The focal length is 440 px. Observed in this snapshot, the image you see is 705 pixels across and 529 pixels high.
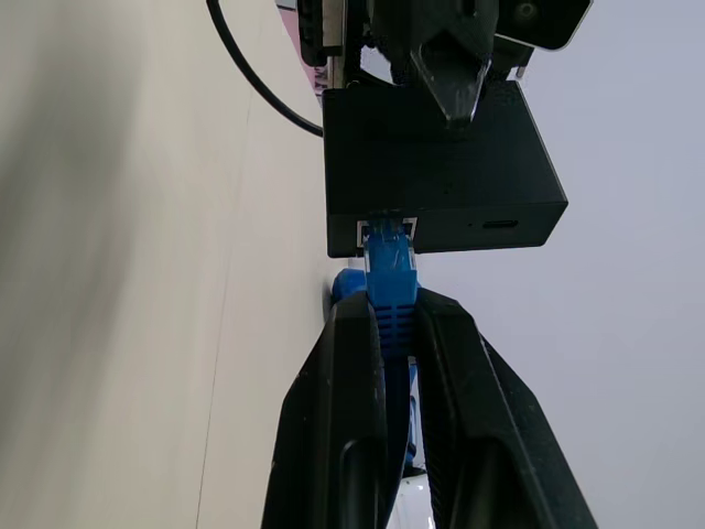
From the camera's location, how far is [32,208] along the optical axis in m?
0.19

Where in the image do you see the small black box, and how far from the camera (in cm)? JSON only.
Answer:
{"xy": [441, 170], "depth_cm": 10.5}

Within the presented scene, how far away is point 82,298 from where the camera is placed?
0.20m

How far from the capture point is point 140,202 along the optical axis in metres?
0.26

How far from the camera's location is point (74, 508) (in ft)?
0.58

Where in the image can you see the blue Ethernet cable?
[391, 270]

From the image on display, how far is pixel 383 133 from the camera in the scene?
0.11 meters

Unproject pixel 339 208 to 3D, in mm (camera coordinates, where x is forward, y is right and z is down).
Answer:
(101, -2, -13)

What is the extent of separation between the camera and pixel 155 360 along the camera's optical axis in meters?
0.24

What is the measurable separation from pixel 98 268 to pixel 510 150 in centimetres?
19.9

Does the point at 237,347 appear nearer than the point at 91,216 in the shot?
No

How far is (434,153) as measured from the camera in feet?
0.35

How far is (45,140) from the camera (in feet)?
0.66

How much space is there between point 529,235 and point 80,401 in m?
0.20

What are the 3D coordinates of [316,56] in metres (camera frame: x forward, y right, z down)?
(0.147, -0.010, -0.070)

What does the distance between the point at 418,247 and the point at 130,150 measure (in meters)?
0.21

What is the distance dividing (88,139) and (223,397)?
18.0 cm

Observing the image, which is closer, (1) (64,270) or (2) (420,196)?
(2) (420,196)

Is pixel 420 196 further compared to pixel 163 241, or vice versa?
pixel 163 241
